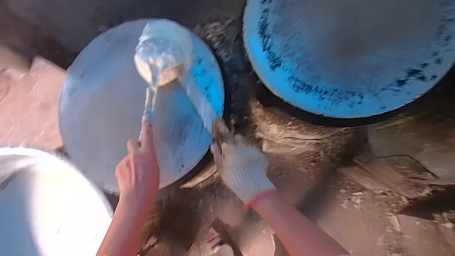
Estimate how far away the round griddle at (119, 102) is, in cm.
52.4
